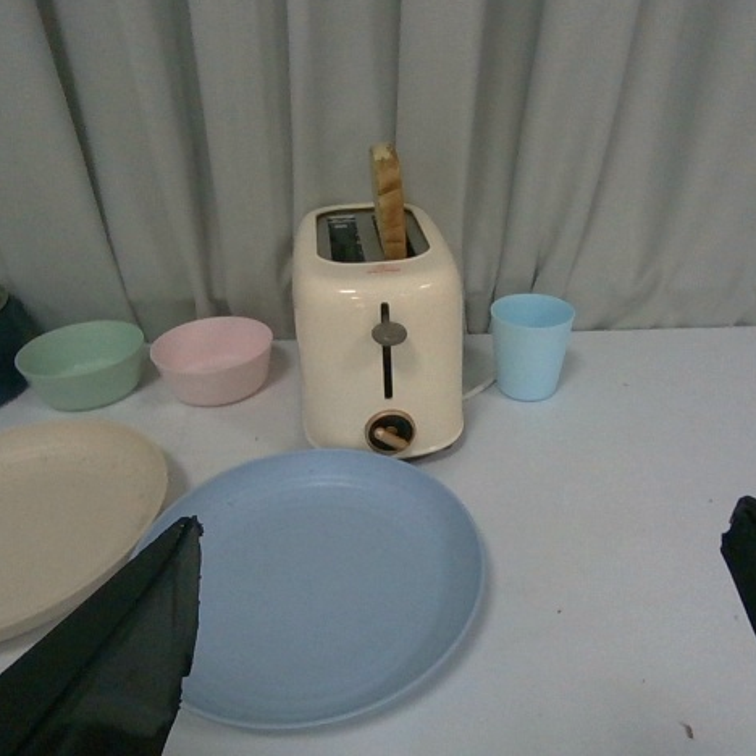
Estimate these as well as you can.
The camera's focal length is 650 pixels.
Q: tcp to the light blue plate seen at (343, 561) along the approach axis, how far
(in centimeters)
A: 24.2
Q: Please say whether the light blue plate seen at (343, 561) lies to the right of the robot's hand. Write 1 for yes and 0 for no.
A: 0
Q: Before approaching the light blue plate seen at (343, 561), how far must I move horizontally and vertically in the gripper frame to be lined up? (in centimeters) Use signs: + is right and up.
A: -3.8, -26.1
